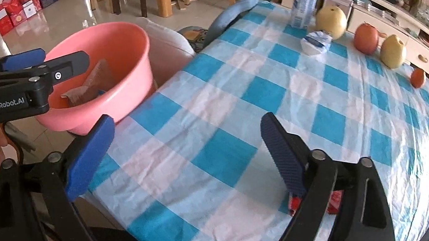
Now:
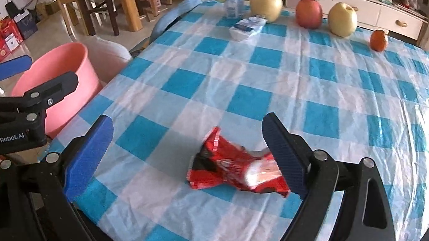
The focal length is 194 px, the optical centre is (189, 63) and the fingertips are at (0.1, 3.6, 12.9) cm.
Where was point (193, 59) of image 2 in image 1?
[270, 67]
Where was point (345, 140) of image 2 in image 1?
[394, 168]
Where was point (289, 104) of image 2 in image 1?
[359, 130]
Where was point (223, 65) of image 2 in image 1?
[301, 80]
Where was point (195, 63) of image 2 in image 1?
[273, 72]
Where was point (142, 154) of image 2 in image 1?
[229, 178]
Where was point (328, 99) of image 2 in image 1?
[384, 129]
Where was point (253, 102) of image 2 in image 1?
[332, 124]
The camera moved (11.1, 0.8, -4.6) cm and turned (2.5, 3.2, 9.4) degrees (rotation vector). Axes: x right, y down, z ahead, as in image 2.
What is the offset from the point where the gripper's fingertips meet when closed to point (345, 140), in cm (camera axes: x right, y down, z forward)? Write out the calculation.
Match in image 1: (394, 168)
Lens distortion: too large to triangulate
Depth: about 17.7 cm
Right of the camera: about 20.5 cm
Down from the camera: about 10.2 cm
From the fingertips = (right, down, depth) - fingertips = (20.5, 10.2, 17.7) - (0.1, 3.6, 12.9) = (20.4, 6.6, 4.8) cm
Between the fingers? no
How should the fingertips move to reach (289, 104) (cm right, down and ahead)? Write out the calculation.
Match in image 1: (359, 130)
Lens distortion: too large to triangulate
Depth: about 24.6 cm
Right of the camera: about 14.4 cm
Down from the camera: about 5.9 cm
From the fingertips = (right, down, depth) - fingertips = (14.4, 5.9, 24.6) - (0.1, 3.6, 12.9) = (14.3, 2.3, 11.7) cm
Between the fingers? no
